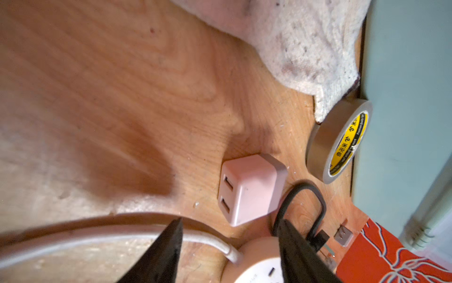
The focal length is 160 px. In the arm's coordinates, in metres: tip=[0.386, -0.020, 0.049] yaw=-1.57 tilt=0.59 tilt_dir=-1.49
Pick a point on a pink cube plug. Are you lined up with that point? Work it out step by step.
Pink cube plug: pixel (252, 188)
Where the gripper would land: (204, 193)
Gap right in the image: about 0.023 m
Gap up in the image: about 0.012 m
Image right, in the arm's axes = (cos(yaw), sin(yaw)) = (cos(-1.57), sin(-1.57)) = (0.001, -1.000)
Image up, in the arm's axes = (-sin(yaw), cos(yaw)) = (1.000, 0.001)
Move = gap right * image right + gap up * image up = 0.023 * (0.001, -1.000) + 0.012 * (1.000, 0.001) = (0.012, -0.023) m
Target = tip + move = (0.386, -0.020) + (0.012, -0.023) = (0.398, -0.043) m
Length of the move = sqrt(0.012^2 + (-0.023)^2) = 0.026 m
Lined up (within 0.02 m)? 0.026 >= 0.02, so no
